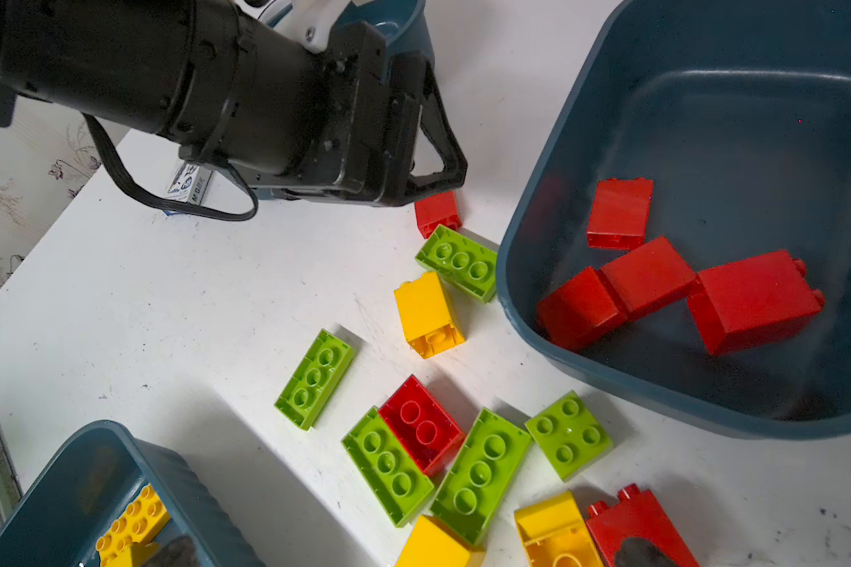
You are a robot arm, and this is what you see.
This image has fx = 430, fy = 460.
Considering the yellow brick at pixel <427, 318> and the yellow lego at pixel <564, 558>, the object closer to the gripper's fingertips is the yellow lego.
In the camera's frame, moving the yellow brick at pixel <427, 318> to where the green brick at pixel <487, 462> is takes 3.3 cm right, 7.6 cm down and 2.7 cm back.
